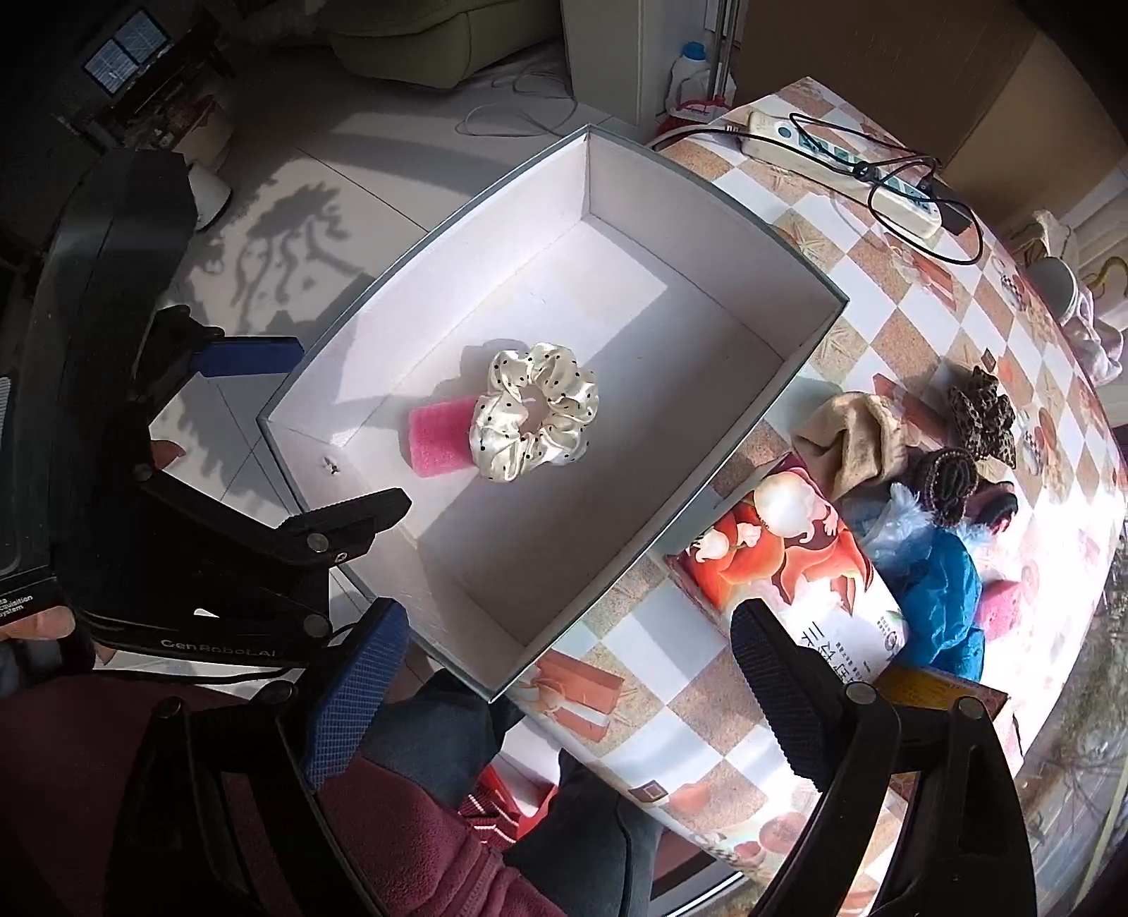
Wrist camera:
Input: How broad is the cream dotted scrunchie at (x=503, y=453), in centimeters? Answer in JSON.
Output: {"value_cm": 6.5}
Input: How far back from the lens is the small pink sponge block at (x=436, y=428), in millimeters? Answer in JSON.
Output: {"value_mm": 275}
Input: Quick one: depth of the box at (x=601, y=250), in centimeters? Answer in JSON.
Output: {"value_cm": 30.5}
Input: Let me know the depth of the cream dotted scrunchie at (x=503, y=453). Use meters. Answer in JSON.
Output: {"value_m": 0.249}
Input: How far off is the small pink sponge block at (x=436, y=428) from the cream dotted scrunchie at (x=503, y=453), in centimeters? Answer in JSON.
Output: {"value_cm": 5.8}
